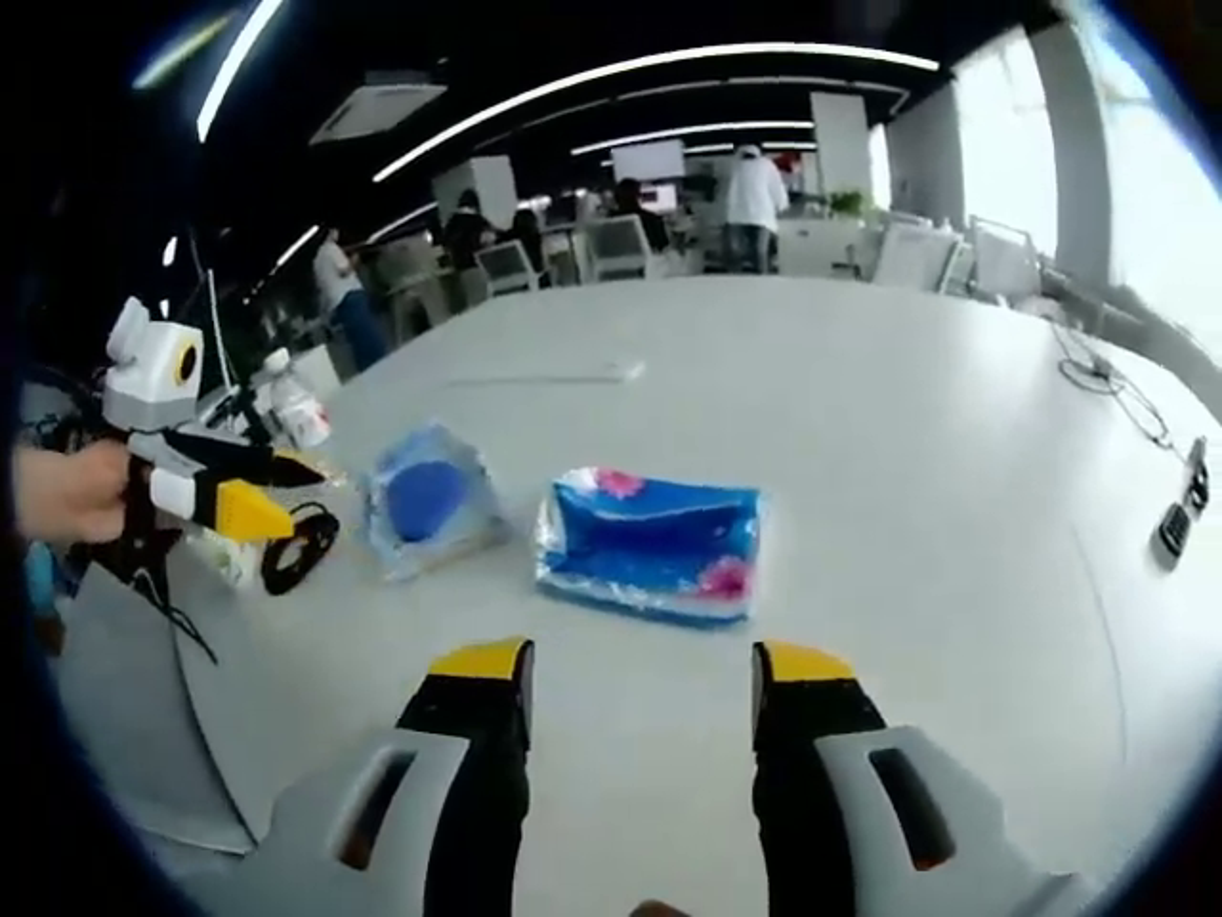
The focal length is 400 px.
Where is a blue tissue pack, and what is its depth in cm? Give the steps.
Location: (625, 543)
Edge pixels: (535, 531), (754, 562)
Span in the image = √((754 − 535)² + (562 − 531)²) = 221 px
Physical span ≈ 13.3 cm
Distance from the camera = focal length × physical span / span in the image = 400 × 13.3 / 221 = 24.1 cm
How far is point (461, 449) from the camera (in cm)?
36.9
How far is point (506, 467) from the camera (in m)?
0.36
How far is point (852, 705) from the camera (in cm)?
6.2
